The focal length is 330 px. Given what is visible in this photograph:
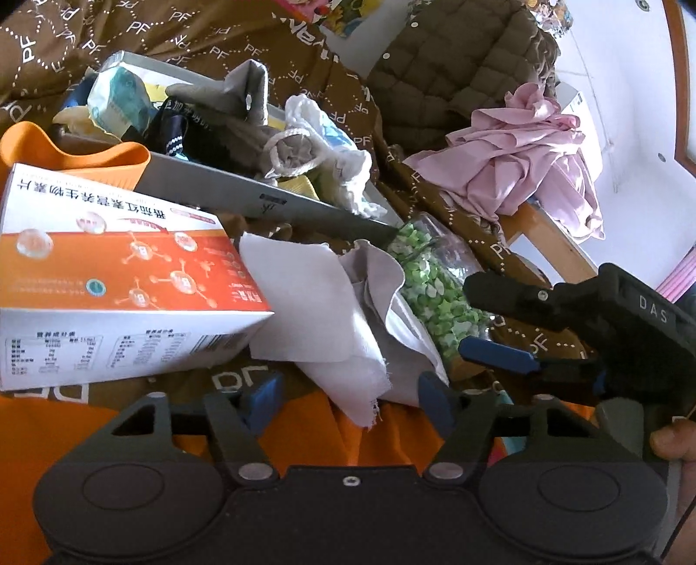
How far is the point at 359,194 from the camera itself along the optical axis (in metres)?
0.274

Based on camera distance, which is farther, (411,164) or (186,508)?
(411,164)

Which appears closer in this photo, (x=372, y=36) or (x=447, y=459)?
(x=447, y=459)

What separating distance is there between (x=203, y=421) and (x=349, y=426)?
109mm

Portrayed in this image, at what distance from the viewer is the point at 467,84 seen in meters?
0.667

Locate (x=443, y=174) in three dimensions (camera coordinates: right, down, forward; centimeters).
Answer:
(17.4, -23.6, 56.7)

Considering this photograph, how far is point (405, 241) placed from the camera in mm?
328

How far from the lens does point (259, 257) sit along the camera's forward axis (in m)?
0.181

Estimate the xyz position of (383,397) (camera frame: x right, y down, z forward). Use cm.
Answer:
(2.1, 6.5, 20.9)

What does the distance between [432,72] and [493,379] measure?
31.32 inches

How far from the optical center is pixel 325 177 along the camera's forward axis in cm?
25.1

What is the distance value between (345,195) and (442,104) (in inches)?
24.29

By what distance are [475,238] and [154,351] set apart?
42.7 cm

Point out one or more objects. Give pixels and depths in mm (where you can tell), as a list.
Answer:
- pink garment [530, 152]: 537 mm
- orange-and-white carton [126, 278]: 92 mm
- bed cover [304, 426]: 148 mm
- grey box [260, 204]: 235 mm
- drawstring pouch [296, 152]: 223 mm
- brown bedspread [182, 26]

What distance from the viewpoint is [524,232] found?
57.2cm

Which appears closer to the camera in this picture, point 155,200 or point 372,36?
point 155,200

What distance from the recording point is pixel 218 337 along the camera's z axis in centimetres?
13.6

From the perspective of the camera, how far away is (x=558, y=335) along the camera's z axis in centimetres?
33.4
